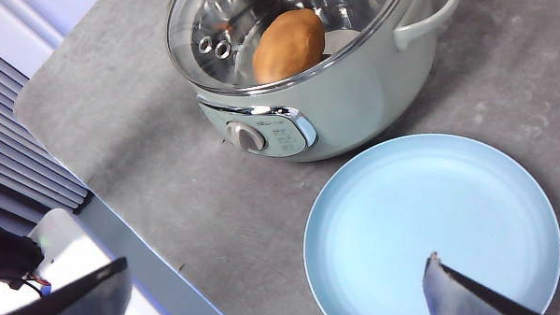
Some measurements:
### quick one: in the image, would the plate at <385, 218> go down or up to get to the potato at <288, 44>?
up

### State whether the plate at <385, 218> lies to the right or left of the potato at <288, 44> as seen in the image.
right

